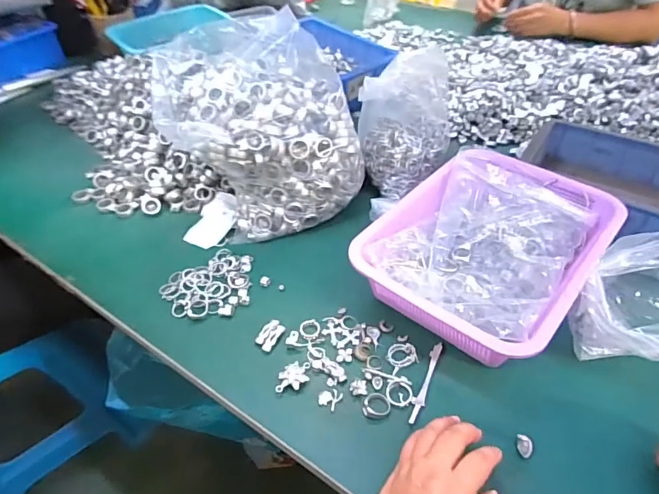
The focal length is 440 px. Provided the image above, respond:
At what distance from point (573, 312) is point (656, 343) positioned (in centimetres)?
8.0

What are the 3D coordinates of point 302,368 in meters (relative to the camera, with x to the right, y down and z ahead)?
(-0.028, 0.128, 0.462)

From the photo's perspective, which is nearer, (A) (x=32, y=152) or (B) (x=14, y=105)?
(A) (x=32, y=152)

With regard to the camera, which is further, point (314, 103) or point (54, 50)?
point (54, 50)

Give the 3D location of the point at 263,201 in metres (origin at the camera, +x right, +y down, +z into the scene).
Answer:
(-0.089, -0.062, 0.602)

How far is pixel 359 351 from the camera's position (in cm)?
48.1

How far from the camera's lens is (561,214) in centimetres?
54.0

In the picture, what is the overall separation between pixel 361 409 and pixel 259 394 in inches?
4.23

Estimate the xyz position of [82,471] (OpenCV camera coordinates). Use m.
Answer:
(-0.581, 0.530, 1.034)

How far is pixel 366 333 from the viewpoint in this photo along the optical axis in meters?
0.498

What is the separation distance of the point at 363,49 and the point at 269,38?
41.2cm

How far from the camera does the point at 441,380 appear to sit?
455 mm

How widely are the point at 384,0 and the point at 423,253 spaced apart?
90.5cm

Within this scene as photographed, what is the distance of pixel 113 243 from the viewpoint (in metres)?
0.621

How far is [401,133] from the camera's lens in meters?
0.648

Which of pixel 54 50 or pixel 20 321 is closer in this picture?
pixel 20 321

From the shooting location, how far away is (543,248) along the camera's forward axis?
1.729ft

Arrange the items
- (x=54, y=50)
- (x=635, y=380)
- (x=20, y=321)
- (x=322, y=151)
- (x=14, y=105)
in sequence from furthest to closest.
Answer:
(x=54, y=50)
(x=14, y=105)
(x=20, y=321)
(x=322, y=151)
(x=635, y=380)

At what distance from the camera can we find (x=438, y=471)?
34.1cm

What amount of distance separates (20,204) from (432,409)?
67.3 centimetres

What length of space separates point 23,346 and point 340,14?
1.127 metres

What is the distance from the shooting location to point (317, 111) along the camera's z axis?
22.09 inches

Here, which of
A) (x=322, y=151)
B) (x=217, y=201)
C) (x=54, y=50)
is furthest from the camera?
(x=54, y=50)
